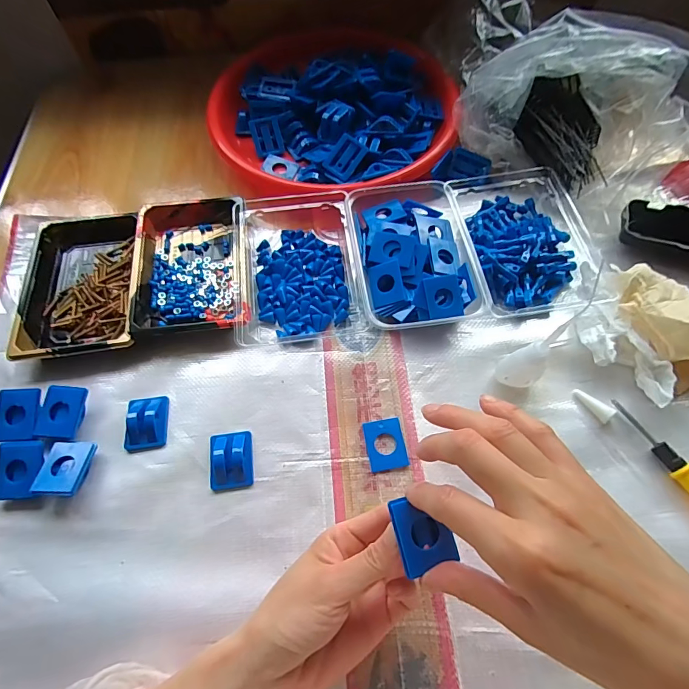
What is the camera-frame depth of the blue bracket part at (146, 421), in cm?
35.6
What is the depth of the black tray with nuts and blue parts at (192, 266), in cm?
41.8
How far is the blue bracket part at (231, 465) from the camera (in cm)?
33.9
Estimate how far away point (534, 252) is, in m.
0.407
